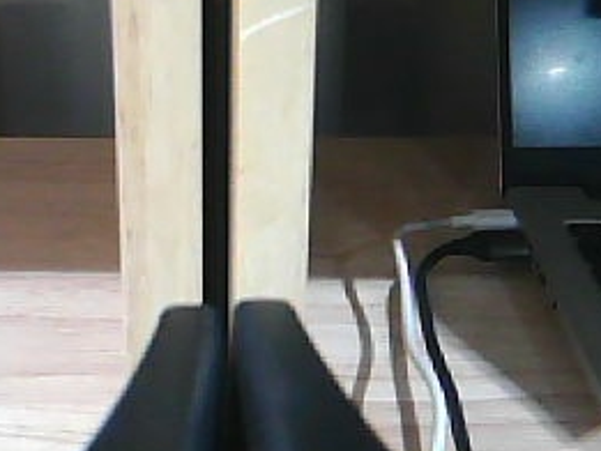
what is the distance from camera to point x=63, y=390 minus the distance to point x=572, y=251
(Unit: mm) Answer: -72
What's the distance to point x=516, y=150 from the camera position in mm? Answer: 484
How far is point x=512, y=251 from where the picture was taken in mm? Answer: 450
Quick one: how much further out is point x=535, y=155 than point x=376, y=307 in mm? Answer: 68
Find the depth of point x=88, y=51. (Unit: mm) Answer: 600
